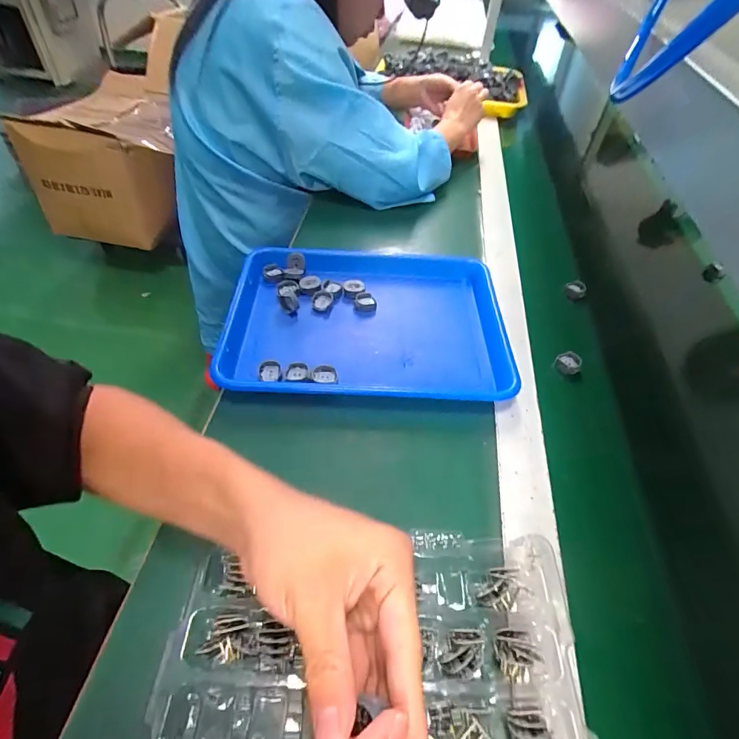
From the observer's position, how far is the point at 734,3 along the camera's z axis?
152mm

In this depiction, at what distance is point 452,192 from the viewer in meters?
0.77

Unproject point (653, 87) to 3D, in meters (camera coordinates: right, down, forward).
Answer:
(0.672, -0.667, 1.014)

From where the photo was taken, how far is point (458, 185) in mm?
790

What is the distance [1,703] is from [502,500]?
382 millimetres

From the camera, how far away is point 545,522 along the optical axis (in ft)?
1.29

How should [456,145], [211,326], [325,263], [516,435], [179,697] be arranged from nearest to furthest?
[179,697], [516,435], [325,263], [456,145], [211,326]

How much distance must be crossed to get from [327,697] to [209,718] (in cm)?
17.7

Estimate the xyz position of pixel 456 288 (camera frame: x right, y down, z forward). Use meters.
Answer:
(0.125, -0.116, 0.612)

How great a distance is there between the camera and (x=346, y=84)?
2.179 feet

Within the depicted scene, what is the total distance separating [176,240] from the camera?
1.78m

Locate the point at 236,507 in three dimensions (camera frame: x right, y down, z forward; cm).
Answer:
(-7.5, 7.8, 24.0)

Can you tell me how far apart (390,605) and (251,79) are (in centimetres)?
76.5

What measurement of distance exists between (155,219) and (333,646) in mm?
1755

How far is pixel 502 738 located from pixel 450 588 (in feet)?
0.31

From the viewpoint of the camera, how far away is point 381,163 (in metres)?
0.68

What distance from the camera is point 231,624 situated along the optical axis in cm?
30.5

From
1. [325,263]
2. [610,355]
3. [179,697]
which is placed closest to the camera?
[179,697]

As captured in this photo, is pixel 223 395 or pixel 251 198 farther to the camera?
pixel 251 198

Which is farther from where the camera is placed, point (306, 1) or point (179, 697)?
point (306, 1)

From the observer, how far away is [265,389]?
1.457ft

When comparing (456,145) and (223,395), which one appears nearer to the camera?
(223,395)

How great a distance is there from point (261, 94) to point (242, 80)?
0.04 m
